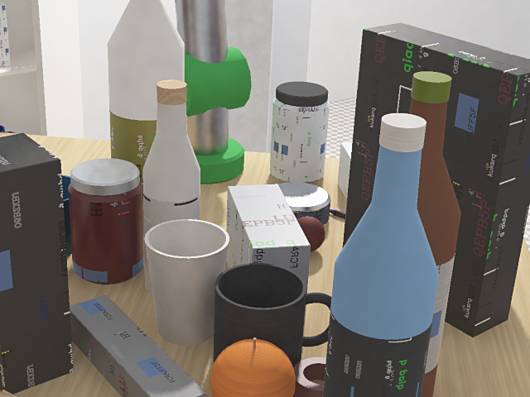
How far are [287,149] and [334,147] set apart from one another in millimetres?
2711

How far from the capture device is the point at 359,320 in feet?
2.010

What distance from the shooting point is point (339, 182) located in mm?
1221

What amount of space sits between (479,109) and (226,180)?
0.484 meters

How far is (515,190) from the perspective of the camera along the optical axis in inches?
33.02

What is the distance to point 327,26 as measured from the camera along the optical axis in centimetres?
427.8

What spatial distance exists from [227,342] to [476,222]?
27.2 cm

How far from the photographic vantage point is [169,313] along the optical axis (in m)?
0.838

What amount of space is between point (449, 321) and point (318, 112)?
0.388m

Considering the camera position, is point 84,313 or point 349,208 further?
point 349,208

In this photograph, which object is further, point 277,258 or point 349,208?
point 349,208

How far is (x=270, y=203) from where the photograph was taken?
3.091ft

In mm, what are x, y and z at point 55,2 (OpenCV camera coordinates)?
(-469, -441, 1938)

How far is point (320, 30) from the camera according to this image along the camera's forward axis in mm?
4258

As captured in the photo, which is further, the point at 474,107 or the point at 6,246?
the point at 474,107

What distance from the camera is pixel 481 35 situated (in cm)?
507.1

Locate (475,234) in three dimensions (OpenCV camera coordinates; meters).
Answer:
(0.208, 0.036, 0.853)
